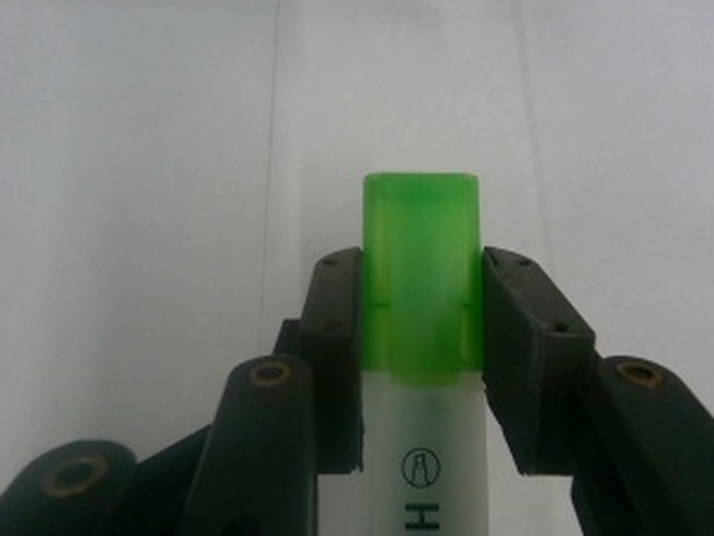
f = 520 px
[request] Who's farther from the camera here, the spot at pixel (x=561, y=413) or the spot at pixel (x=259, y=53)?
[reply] The spot at pixel (x=259, y=53).
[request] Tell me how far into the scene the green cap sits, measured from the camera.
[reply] ~9.0 cm.
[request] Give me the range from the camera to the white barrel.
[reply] ~8.2 cm.
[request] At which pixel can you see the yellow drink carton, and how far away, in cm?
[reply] Not in view.
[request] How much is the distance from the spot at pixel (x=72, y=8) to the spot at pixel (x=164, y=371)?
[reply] ~14.0 cm.
